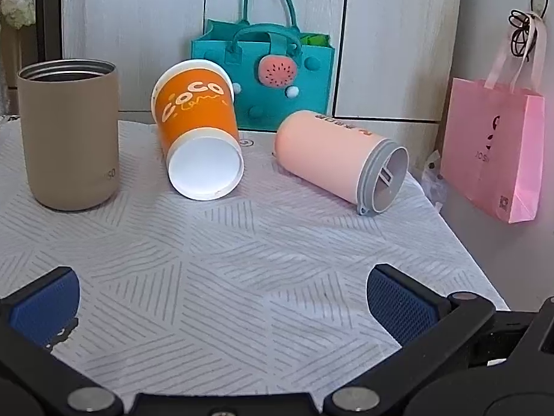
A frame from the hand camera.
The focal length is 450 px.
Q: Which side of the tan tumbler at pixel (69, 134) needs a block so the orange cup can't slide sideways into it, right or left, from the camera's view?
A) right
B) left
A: A)
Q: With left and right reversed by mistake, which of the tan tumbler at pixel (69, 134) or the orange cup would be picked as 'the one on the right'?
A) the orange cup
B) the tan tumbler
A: B)
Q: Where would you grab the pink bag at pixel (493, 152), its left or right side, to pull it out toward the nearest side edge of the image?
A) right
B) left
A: A)
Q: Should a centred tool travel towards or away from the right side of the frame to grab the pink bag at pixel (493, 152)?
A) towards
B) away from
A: A)
